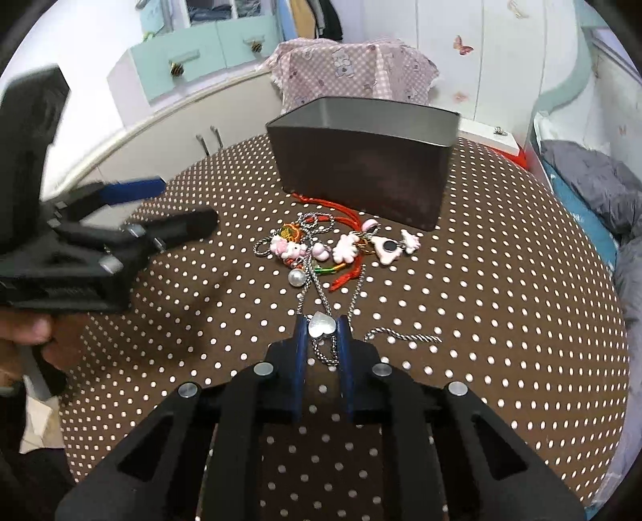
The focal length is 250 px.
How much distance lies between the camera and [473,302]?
0.429ft

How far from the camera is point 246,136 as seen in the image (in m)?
0.867

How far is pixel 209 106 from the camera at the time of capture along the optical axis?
665 mm

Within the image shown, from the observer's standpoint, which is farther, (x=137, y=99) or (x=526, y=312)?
(x=137, y=99)

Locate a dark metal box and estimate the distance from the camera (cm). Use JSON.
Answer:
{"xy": [363, 160], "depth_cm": 15.7}

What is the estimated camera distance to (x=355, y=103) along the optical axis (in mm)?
207

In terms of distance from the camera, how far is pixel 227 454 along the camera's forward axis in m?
0.040

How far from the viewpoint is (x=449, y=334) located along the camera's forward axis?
0.122 meters

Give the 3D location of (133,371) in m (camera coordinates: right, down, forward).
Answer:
(-0.131, 0.077, 0.124)

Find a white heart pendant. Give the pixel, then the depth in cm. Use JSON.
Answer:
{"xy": [320, 324], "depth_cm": 11.8}

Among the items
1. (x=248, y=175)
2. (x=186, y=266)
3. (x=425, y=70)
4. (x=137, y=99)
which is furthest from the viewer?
(x=425, y=70)

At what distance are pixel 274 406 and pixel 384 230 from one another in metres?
0.147

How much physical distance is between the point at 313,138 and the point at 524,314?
191 millimetres

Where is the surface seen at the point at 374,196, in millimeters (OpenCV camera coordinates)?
(40, -48, 176)

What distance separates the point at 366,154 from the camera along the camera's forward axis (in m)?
0.152

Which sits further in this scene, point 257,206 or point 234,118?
point 234,118

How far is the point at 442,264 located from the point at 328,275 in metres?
0.077

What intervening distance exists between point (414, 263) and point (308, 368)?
9.5 cm

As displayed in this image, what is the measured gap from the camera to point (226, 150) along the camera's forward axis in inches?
12.65
